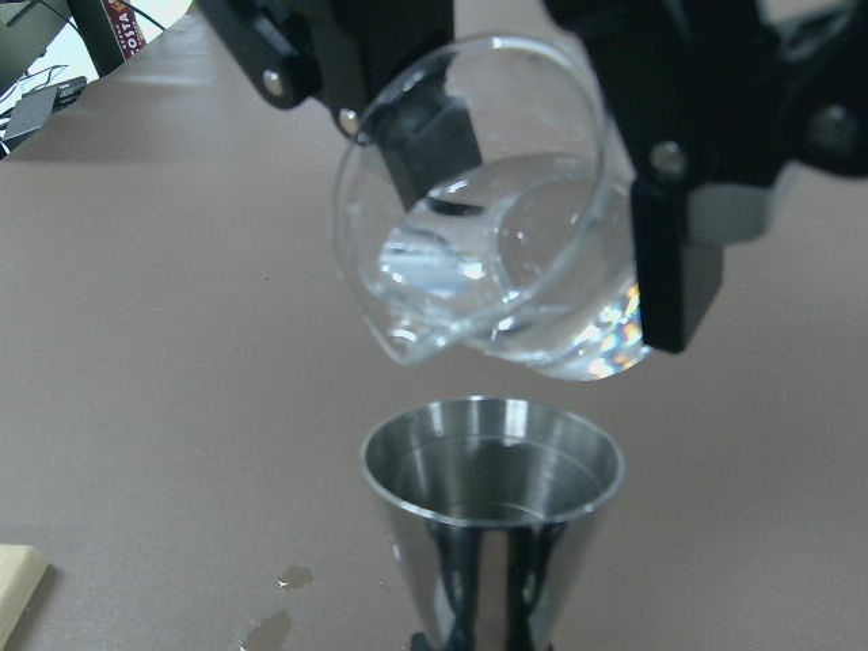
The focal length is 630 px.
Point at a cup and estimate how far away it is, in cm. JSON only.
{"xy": [492, 487], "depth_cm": 13.0}
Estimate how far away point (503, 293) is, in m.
0.112
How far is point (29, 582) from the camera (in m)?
0.285
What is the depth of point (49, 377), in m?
0.397
